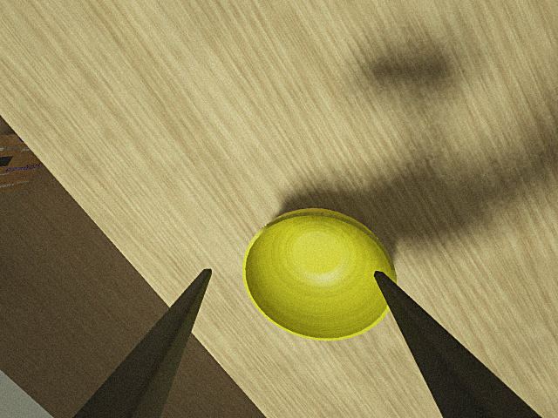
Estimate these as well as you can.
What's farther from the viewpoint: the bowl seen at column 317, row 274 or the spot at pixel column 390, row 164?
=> the bowl seen at column 317, row 274
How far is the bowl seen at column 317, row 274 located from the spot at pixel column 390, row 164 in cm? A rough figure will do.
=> 13 cm
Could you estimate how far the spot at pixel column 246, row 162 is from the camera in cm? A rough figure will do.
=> 22 cm
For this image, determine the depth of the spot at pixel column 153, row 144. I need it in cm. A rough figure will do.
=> 24 cm
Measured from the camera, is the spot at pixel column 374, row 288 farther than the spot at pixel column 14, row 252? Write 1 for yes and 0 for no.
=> 0
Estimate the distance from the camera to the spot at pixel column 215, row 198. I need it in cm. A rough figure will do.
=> 24 cm
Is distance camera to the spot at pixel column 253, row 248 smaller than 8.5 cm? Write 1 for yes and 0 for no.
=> 0
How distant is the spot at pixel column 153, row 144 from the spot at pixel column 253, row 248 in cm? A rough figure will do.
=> 16 cm
